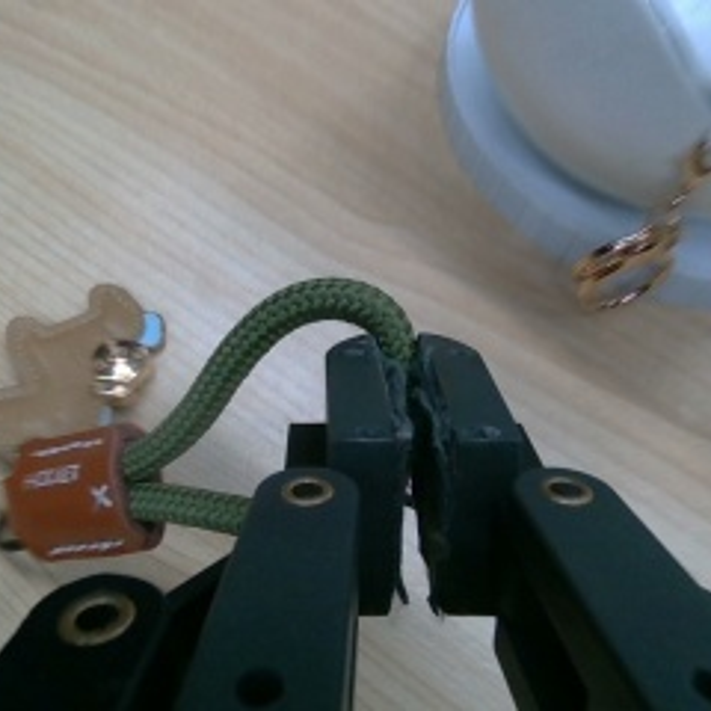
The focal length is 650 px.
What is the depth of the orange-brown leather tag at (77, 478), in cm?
15.0
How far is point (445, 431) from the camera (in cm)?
8.3
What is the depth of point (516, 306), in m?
0.194
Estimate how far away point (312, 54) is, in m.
0.239
